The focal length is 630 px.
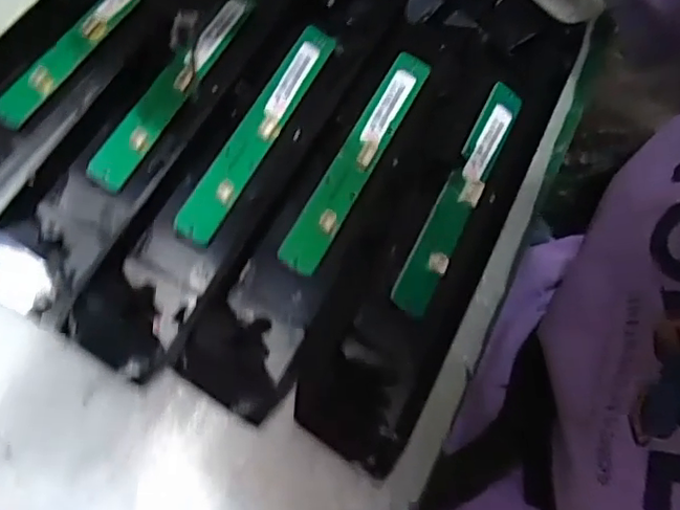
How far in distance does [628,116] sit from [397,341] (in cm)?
31.7

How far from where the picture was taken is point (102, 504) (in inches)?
10.34

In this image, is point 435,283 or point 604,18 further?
point 604,18

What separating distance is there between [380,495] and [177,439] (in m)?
0.09

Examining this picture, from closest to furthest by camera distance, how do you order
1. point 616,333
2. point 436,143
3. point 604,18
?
point 616,333 < point 436,143 < point 604,18

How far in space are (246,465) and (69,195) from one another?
15.0cm

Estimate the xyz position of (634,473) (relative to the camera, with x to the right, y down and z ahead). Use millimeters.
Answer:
(102, 76, 264)

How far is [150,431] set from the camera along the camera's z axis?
0.27 m

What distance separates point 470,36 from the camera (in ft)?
1.17

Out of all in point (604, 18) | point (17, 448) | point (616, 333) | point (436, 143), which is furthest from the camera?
point (604, 18)

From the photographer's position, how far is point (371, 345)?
300 millimetres

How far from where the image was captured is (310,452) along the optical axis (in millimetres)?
286

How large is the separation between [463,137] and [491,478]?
0.19m

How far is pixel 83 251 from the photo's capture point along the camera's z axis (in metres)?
0.29

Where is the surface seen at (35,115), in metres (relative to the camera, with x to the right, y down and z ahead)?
(-0.158, -0.071, 0.297)

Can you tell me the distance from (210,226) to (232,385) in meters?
0.07

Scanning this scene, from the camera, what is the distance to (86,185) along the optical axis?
298mm

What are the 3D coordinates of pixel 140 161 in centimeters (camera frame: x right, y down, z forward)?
(-10.2, -4.7, 30.3)

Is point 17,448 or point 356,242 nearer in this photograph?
point 17,448

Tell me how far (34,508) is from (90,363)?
0.06 m

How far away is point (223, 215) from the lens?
11.88 inches

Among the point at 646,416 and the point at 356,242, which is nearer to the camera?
the point at 646,416

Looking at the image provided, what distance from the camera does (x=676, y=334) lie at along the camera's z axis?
27.2cm
